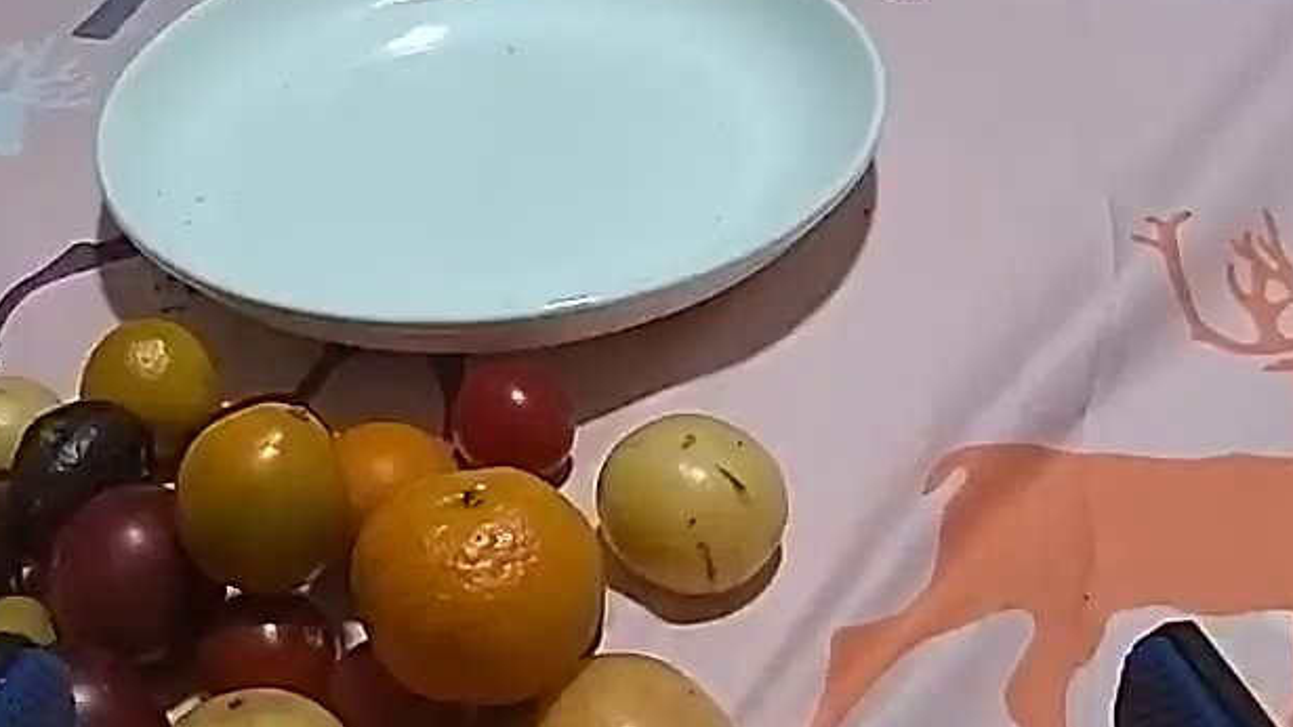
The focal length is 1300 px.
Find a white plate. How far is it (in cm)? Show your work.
Position in the image: (461, 129)
Opposite edges: (99, 132), (877, 132)
Span in pixels = 877 - 99 = 778 px
Physical span ≈ 25.1 cm
Distance = focal length · physical span / span in pixels = 1300 · 25.1 / 778 = 41.9 cm
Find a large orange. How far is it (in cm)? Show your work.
Position in the image: (471, 574)
Opposite edges: (352, 586), (602, 586)
Span in pixels = 602 - 352 = 250 px
Physical span ≈ 4.5 cm
Distance = focal length · physical span / span in pixels = 1300 · 4.5 / 250 = 23.4 cm
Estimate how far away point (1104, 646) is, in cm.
26.9
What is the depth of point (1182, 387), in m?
0.335
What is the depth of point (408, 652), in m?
0.223
